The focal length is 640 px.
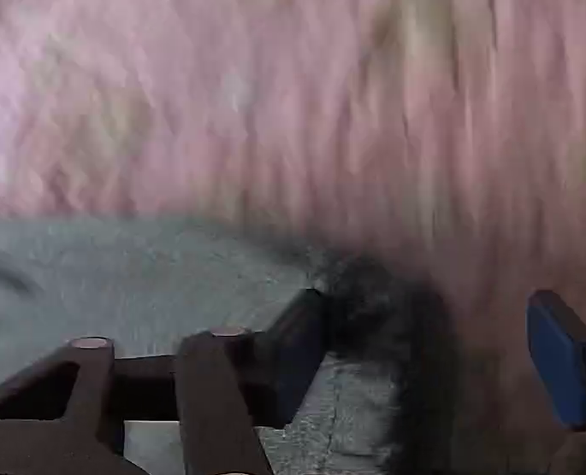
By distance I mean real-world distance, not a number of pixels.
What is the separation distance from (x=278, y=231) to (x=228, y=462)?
0.174 metres

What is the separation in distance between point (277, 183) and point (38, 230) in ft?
0.428

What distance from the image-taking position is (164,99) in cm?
31.9

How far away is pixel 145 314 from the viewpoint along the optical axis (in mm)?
221

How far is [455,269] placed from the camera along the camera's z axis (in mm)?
200

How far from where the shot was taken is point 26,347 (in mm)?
245

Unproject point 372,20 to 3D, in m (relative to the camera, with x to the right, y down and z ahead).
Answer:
(0.035, -0.100, 0.279)

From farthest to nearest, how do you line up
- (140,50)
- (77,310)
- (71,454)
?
(140,50)
(77,310)
(71,454)

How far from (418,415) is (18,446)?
129 mm

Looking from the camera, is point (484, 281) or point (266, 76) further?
point (266, 76)

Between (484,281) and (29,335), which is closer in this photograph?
(484,281)

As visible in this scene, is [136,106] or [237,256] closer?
[237,256]

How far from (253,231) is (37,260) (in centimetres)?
10.4

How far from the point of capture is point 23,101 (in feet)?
1.306

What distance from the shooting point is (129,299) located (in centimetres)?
22.9

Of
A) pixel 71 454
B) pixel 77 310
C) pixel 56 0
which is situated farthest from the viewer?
pixel 56 0

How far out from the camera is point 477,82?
233 millimetres

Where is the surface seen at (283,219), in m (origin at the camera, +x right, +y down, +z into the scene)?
(-0.004, -0.007, 0.242)

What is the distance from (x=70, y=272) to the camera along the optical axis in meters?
0.253

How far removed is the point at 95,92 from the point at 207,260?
184 mm

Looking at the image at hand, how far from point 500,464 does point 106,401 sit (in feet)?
0.399

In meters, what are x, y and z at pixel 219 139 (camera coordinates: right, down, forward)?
(-0.034, -0.043, 0.283)

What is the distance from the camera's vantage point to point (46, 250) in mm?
269
